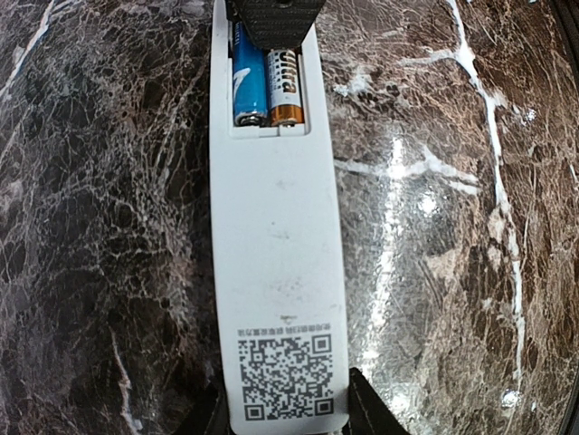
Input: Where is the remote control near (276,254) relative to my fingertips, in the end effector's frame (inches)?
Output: 0.2 left; 1.8 up; 0.3 forward
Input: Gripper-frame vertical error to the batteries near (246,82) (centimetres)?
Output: 8.9 up
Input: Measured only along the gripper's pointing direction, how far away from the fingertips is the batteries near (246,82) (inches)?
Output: 1.4
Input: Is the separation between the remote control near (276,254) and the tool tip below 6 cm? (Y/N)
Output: Y
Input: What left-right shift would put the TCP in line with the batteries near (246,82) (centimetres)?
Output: 1.3 left
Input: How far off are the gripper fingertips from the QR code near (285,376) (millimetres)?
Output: 19
